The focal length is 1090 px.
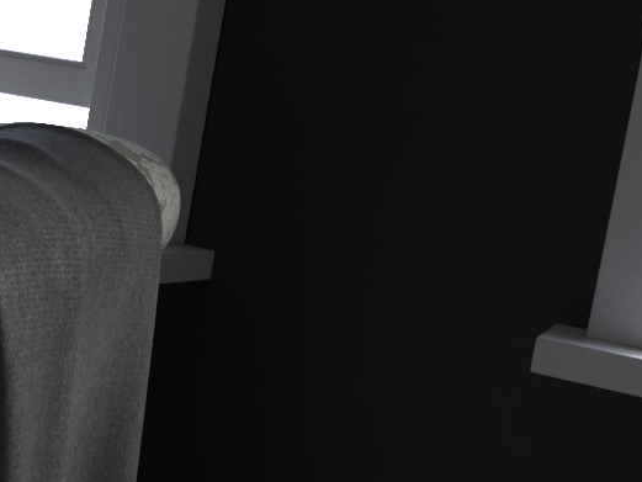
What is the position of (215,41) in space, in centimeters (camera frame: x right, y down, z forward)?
(-24, -45, 247)

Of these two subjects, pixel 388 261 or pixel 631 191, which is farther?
pixel 388 261

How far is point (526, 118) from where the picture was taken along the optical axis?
7.45 ft

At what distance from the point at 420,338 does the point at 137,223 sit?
1.06m

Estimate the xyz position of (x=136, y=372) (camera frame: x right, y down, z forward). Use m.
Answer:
(-0.25, 0.18, 1.45)

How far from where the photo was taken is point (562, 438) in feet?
7.38

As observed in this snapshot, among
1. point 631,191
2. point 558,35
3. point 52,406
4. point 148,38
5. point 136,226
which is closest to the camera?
point 52,406

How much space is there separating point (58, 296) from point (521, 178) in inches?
50.7

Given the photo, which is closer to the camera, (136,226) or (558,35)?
(136,226)

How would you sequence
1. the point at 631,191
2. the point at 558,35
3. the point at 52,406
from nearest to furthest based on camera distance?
the point at 52,406
the point at 631,191
the point at 558,35

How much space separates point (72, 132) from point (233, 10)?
1.08m

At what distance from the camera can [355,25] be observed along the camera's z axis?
2387mm

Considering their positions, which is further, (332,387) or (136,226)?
(332,387)

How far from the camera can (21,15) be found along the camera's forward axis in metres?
2.62

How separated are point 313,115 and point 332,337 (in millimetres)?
492

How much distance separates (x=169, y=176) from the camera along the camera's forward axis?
1.62m

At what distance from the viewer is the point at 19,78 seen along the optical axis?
2595mm

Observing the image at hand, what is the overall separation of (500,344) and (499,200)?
0.99 feet

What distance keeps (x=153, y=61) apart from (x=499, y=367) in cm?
100

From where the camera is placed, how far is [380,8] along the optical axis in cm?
237

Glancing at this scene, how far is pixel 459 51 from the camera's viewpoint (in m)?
2.31

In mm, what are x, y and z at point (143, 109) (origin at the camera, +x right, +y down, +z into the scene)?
(-388, -289, 2399)

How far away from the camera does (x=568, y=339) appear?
78.9 inches
